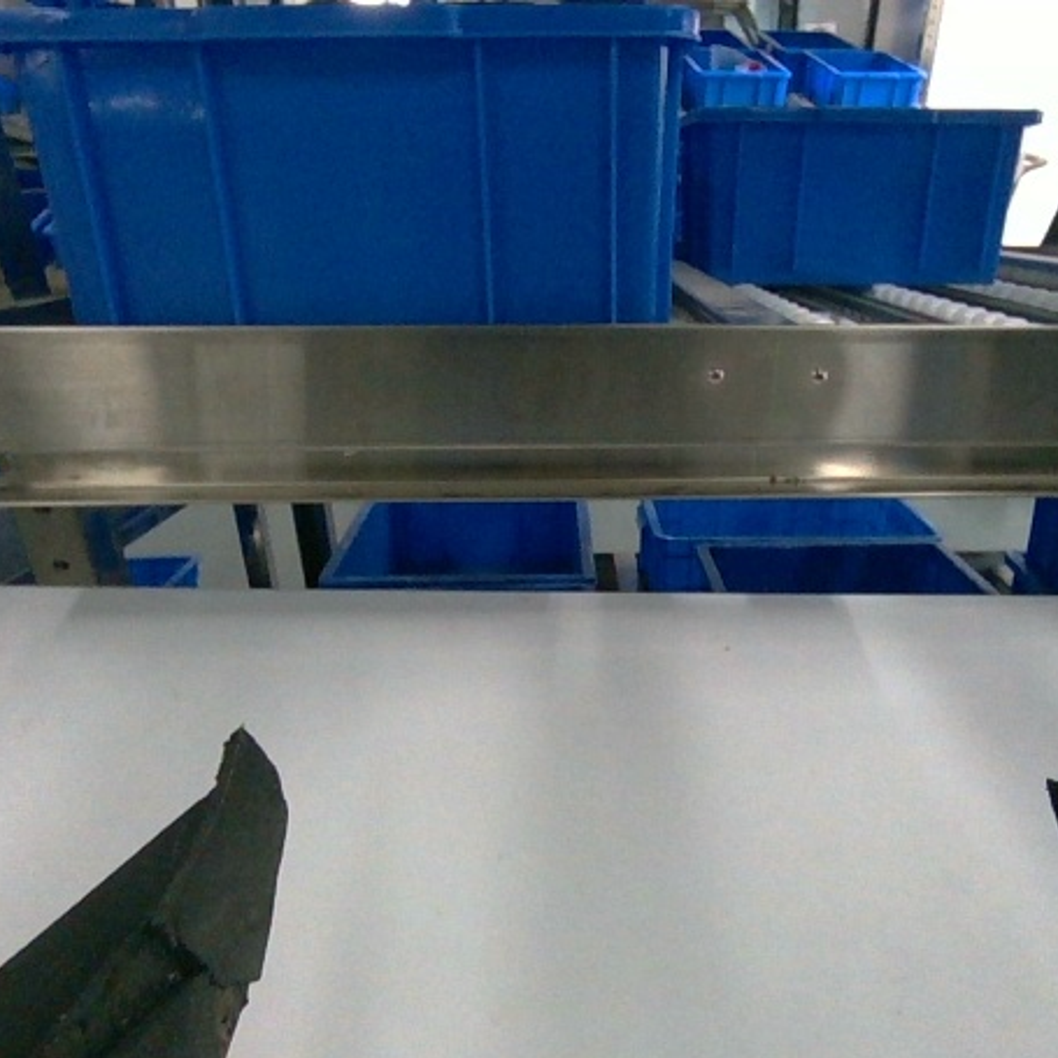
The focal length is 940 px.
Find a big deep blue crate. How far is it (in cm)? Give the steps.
Pixel: (298, 163)
Endpoints: (43, 163), (675, 163)
Size in the image = 675 - 43 = 632 px
Actual size ~ 32.8 cm
Depth = focal length * actual size / size in the image = 940 * 32.8 / 632 = 48.8 cm
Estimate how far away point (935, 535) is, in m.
1.38
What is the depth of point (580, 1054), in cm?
33.9
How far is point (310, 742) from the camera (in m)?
0.49
